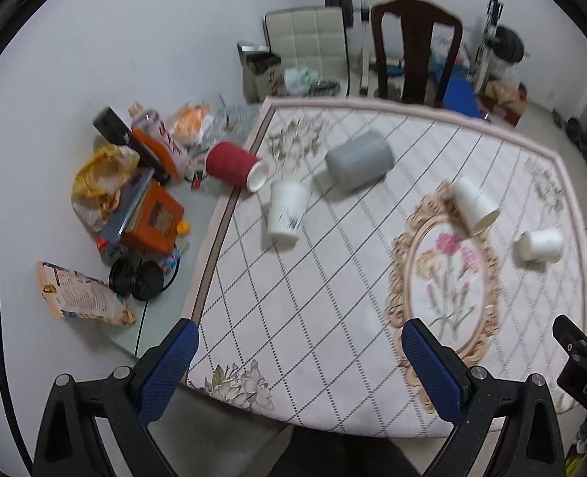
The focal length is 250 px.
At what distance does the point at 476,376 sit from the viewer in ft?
0.198

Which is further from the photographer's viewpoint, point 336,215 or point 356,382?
point 336,215

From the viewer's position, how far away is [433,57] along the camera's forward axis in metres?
1.278

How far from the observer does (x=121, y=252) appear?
18.26 inches

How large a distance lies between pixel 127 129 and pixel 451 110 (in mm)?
1607

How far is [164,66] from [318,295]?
722mm

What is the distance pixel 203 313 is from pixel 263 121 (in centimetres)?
46.8

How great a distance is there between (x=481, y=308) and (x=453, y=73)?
188.6 cm

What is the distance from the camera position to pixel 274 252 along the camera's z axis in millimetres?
424

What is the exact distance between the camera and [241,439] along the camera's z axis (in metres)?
0.460

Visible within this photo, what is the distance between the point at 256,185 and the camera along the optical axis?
0.472m

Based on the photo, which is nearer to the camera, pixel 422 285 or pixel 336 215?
pixel 422 285

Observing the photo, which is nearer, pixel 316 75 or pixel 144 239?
pixel 144 239

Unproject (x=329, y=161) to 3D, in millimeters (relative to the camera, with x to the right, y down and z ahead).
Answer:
(62, -134, 411)

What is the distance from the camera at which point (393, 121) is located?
0.500 m

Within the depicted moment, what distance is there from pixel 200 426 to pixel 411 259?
0.624 metres

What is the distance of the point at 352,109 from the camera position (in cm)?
53.9

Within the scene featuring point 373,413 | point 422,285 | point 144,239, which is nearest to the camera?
point 373,413

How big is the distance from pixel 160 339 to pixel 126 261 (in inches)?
7.98

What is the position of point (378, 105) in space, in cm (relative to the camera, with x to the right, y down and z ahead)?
(21.2, -33.7, 52.9)

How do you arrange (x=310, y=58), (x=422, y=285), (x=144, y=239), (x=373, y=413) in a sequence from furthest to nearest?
1. (x=310, y=58)
2. (x=144, y=239)
3. (x=422, y=285)
4. (x=373, y=413)

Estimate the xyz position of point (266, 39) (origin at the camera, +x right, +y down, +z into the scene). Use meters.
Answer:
(-0.151, -1.056, 0.985)

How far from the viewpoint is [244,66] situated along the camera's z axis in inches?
34.39
